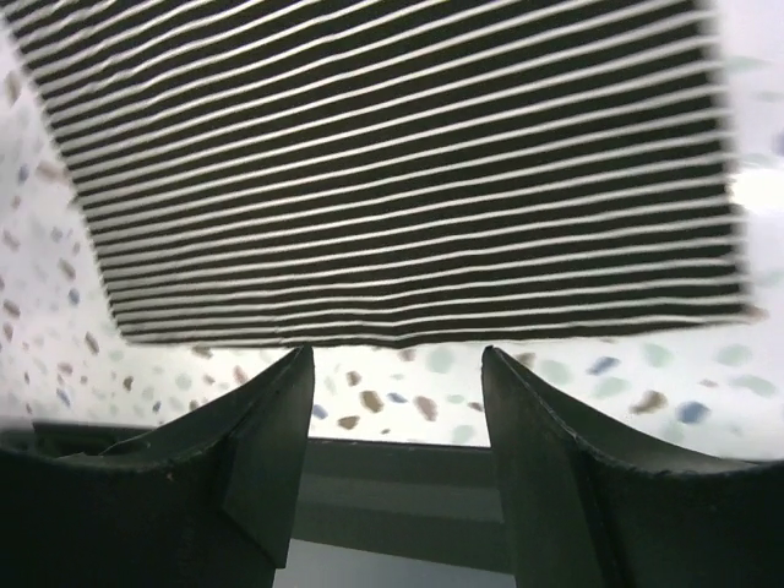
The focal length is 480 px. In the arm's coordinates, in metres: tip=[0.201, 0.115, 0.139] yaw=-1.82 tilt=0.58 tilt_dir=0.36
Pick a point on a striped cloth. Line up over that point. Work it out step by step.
Striped cloth: at (331, 172)
Where the gripper would land: (484, 244)
Gap right in the image ≈ -0.090 m
Gap up in the image ≈ 0.034 m
Image right, in the arm's axes = (cos(yaw), sin(yaw)) = (cos(-1.82), sin(-1.82)) = (-0.247, -0.969)
Image up, in the arm's axes = (-sin(yaw), cos(yaw)) = (0.969, -0.247)
Move = gap right × image right + gap up × image up = -0.090 × (-0.247, -0.969) + 0.034 × (0.969, -0.247) = (0.055, 0.079) m
New position = tip + move = (0.201, 0.115) + (0.055, 0.079) = (0.256, 0.194) m
Distance to move = √(0.055² + 0.079²) = 0.096 m
Lined up to begin with (within 0.02 m)? 0.096 ≥ 0.02, so no
